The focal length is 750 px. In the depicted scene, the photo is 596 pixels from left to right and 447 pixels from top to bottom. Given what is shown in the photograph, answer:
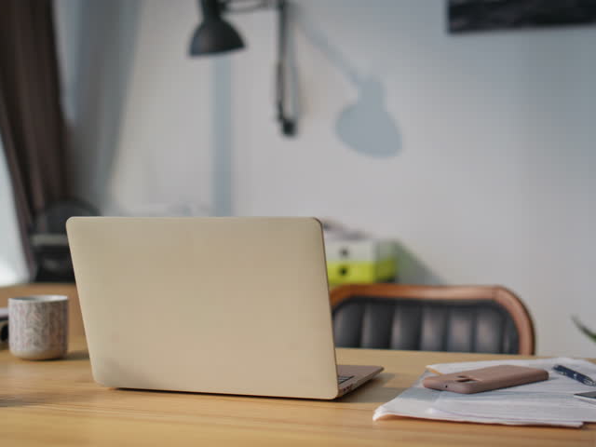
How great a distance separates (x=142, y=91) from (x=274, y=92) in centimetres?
66

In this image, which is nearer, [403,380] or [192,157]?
[403,380]

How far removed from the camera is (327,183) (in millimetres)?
3298

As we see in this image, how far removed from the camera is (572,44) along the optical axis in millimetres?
2987

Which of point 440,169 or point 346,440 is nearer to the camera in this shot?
point 346,440

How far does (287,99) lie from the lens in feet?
11.0

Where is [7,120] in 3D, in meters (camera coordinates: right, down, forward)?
(-1.23, -0.44, 3.21)

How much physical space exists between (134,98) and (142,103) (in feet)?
0.17

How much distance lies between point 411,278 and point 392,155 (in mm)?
537

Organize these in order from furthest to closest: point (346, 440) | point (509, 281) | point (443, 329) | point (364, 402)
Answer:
point (509, 281), point (443, 329), point (364, 402), point (346, 440)

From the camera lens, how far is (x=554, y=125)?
118 inches

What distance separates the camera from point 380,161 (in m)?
3.23

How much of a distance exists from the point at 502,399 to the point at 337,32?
2601 mm

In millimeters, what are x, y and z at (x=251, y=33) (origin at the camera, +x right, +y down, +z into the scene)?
(-209, -861, 3395)

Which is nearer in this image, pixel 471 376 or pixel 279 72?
pixel 471 376

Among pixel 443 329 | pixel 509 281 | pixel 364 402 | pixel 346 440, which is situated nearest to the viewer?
pixel 346 440

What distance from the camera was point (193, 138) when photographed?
348 cm

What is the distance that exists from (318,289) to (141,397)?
11.5 inches

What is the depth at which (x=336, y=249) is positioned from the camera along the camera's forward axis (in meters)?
2.94

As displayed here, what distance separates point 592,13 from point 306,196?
4.59 feet

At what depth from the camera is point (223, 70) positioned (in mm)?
3445

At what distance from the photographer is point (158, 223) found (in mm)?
930

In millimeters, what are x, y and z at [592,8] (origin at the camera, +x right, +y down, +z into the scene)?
(1171, -853, 2926)
